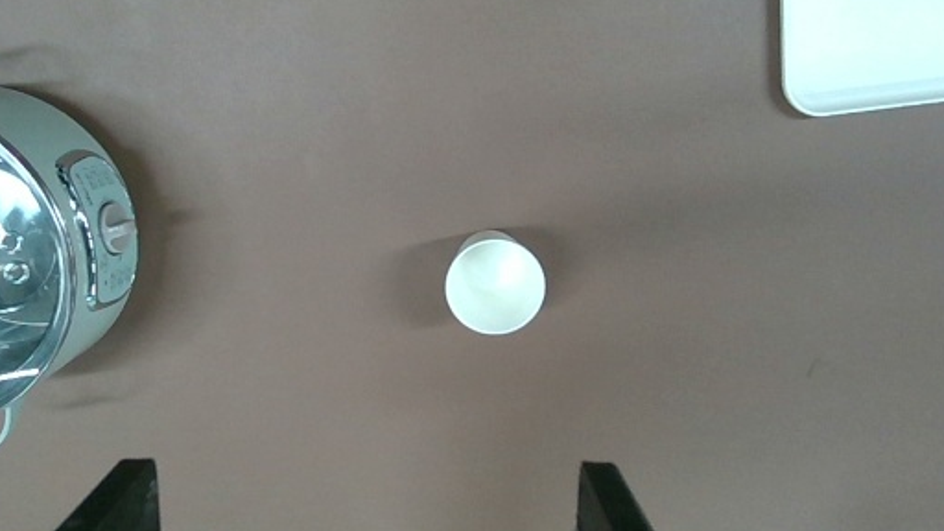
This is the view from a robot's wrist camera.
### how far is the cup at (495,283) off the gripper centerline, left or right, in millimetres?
Right: 73 mm

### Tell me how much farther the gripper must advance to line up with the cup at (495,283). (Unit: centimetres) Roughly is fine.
About 39 cm

